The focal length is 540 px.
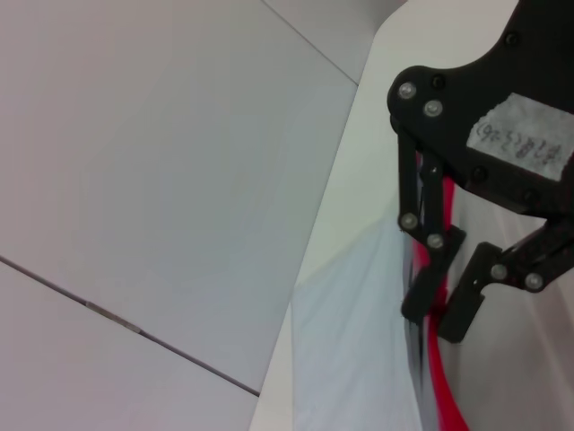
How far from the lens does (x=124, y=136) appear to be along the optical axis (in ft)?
1.466

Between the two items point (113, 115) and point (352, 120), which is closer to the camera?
point (113, 115)

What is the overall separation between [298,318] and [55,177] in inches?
8.98

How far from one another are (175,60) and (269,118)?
4.29 inches

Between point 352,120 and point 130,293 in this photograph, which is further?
point 352,120

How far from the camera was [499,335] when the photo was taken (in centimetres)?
28.6

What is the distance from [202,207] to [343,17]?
34.4cm

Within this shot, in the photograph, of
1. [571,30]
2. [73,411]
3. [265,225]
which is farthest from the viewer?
[265,225]

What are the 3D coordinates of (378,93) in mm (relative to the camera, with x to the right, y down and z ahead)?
(105, -135, 595)

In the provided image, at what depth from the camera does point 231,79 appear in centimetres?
53.7

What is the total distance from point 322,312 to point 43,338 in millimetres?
211

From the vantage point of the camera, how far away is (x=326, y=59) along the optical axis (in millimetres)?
638

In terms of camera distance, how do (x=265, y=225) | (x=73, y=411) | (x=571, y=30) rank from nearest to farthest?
(x=571, y=30) < (x=73, y=411) < (x=265, y=225)

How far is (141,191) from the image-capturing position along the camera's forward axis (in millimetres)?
443

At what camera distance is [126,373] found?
39.6 centimetres

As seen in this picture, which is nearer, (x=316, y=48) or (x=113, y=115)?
(x=113, y=115)

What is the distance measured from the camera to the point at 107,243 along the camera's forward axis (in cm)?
41.3

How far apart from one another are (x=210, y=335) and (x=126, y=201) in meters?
0.127

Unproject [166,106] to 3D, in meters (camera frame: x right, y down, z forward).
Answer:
(-0.100, -0.098, 0.480)

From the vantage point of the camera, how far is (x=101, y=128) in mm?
436

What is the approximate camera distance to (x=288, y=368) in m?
0.447

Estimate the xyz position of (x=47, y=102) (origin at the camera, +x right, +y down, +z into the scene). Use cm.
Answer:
(-17.5, -8.6, 41.4)

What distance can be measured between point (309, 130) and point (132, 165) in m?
0.214
